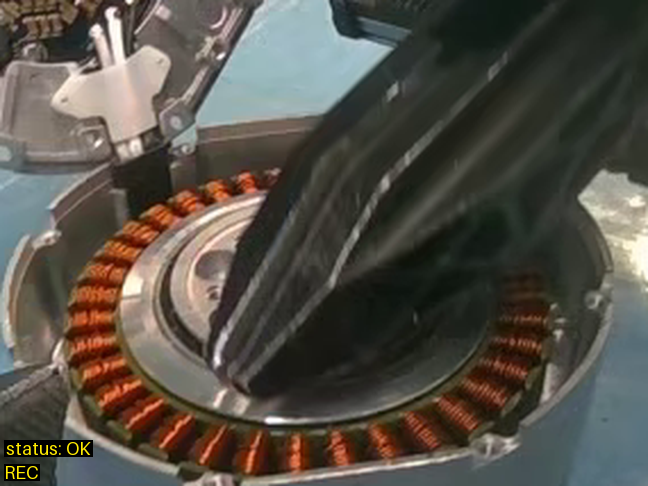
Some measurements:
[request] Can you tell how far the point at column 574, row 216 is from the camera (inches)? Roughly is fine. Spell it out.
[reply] Six inches
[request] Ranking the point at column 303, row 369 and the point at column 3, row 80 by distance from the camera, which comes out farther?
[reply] The point at column 3, row 80
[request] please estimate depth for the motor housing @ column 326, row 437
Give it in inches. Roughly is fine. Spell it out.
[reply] Four inches
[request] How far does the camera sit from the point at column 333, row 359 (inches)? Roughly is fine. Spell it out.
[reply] Five inches
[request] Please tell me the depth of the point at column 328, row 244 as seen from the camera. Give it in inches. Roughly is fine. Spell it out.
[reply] Four inches
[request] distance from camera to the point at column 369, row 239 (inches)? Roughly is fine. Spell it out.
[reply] Four inches
